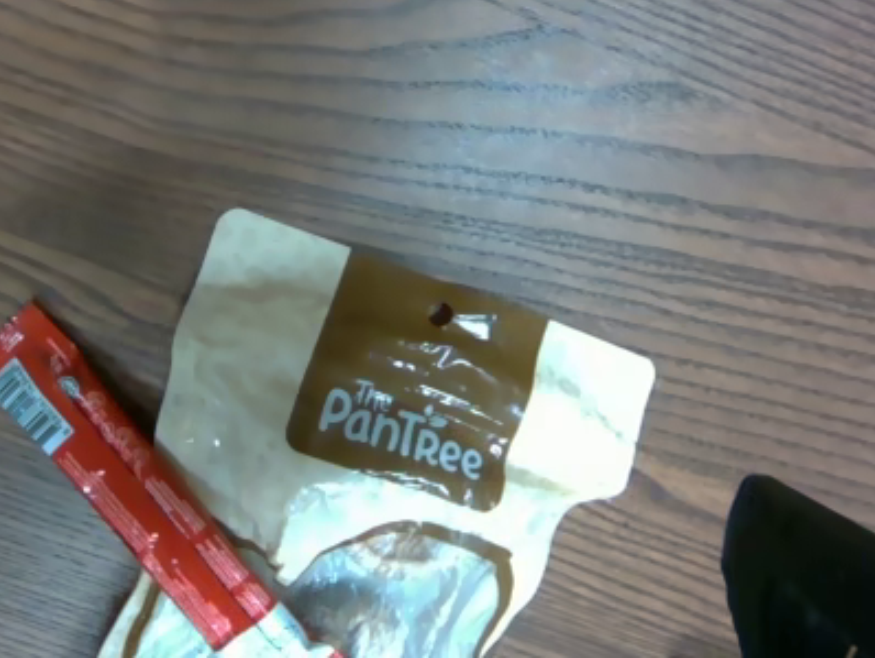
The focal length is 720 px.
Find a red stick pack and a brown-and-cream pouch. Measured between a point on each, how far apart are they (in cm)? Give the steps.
Red stick pack: at (126, 472), depth ≈ 22.6 cm
Brown-and-cream pouch: at (425, 414), depth ≈ 22.1 cm
Difference in the image plane ≈ 9.6 cm
Depth difference = 22.6 − 22.1 = 0.5 cm
Total distance = √(difference in the image plane² + depth difference²) = √(9.6² + 0.5²) = 9.6 cm
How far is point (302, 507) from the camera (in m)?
0.221
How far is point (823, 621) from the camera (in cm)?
7.0
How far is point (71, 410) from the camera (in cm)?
22.9
